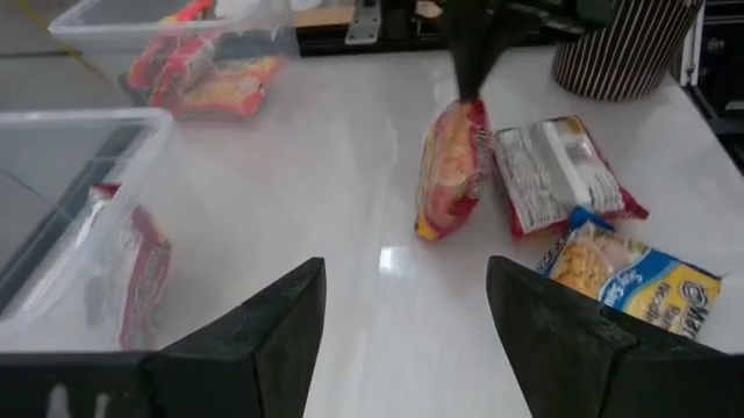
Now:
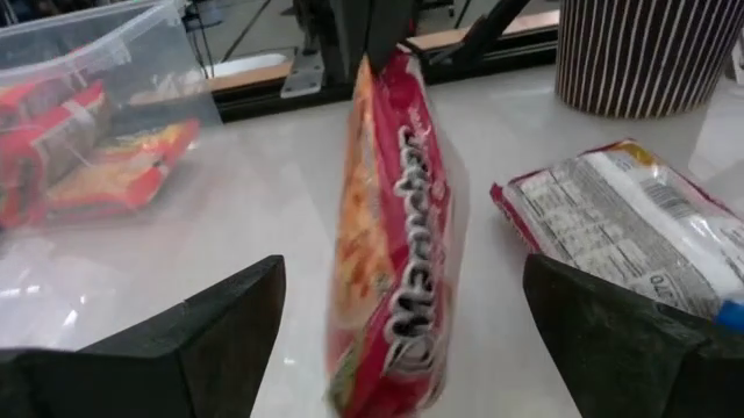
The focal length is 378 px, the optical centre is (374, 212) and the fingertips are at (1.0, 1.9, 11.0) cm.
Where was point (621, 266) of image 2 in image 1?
[537, 184]
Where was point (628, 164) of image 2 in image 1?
[564, 131]
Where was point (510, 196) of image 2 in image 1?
[492, 141]
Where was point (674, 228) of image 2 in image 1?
[571, 169]
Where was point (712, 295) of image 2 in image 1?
[575, 203]
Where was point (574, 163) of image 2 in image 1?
[535, 126]
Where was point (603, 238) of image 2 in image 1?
[534, 170]
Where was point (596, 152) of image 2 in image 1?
[550, 121]
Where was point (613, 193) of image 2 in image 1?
[549, 147]
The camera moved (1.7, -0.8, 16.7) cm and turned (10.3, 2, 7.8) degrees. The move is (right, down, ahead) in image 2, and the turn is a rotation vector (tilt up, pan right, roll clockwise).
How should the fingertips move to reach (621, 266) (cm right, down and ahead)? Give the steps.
Same point in image 1: (537, 184)
Lens distortion: small
Corrected for the turn = (537, 184) rotated by (-10.3, -2, -7.8) degrees = (521, 231)
Disparity in x = 521 - 621 = -100 px
Pixels from centre = 521 - 374 = 147 px
Depth = (focal length * move right - pixels from centre * move ahead) / disparity = (378 * 1.7 - 147 * 16.7) / (-100) = (642.6 - 2454.9) / (-100) = -1812.3 / (-100) = 18.1 cm
Right of the camera ~ 12.0 cm
Down from the camera ~ 2.6 cm
From the fingertips = (right, down, depth) - fingertips = (12.0, 2.6, 18.1) - (1.0, 1.9, 11.0) = (11.0, 0.7, 7.1) cm
Between the fingers? no
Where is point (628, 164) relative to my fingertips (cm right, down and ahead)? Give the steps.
Same point in image 1: (564, 131)
Lens distortion: small
Corrected for the turn = (564, 131) rotated by (-10.3, -2, -7.8) degrees = (535, 178)
Disparity in x = 535 - 628 = -93 px
Pixels from centre = 535 - 374 = 161 px
Depth = (focal length * move right - pixels from centre * move ahead) / disparity = (378 * 1.7 - 161 * 16.7) / (-93) = (642.6 - 2688.7) / (-93) = -2046.1 / (-93) = 22.0 cm
Right of the camera ~ 15.0 cm
Down from the camera ~ -2.9 cm
From the fingertips = (right, down, depth) - fingertips = (15.0, -2.9, 22.0) - (1.0, 1.9, 11.0) = (14.0, -4.8, 11.0) cm
Between the fingers? no
